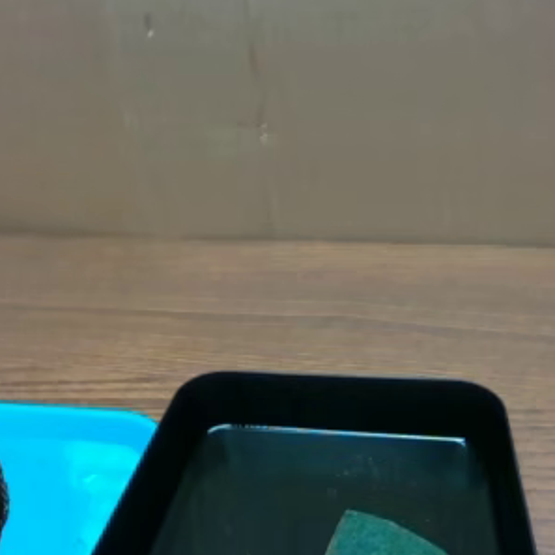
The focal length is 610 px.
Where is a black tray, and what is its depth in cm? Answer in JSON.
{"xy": [279, 447], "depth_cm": 36.4}
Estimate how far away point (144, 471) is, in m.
0.304
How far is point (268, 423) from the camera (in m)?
0.378
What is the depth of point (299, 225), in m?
0.656
